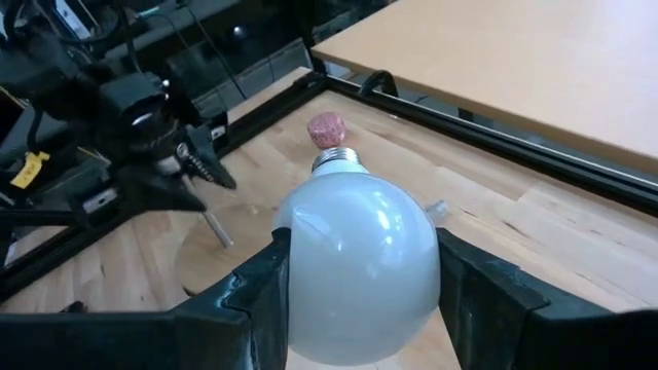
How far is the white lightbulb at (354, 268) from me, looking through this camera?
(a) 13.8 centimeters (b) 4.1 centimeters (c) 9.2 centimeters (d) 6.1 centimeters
(c)

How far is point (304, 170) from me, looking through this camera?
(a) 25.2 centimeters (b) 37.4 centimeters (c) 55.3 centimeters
(c)

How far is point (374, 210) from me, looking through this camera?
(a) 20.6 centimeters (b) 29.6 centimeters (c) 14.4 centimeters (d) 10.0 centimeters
(d)

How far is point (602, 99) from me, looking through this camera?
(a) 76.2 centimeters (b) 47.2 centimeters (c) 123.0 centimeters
(b)

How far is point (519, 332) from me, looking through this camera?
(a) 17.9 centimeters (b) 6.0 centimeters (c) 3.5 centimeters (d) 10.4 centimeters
(b)

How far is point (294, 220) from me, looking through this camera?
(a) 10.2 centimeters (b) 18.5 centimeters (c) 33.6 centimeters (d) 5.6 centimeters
(a)

